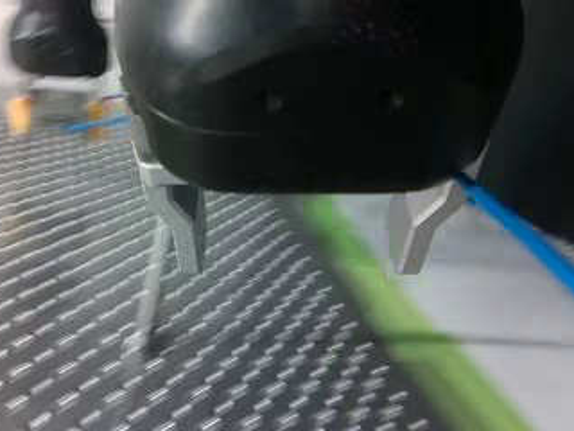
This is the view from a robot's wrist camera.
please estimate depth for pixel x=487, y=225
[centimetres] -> 63.3
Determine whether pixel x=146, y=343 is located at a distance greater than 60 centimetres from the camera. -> nope
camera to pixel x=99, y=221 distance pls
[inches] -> 15.0
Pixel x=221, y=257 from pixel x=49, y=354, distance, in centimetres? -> 14.8
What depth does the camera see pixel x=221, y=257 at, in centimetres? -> 38.1
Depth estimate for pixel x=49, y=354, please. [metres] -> 0.255
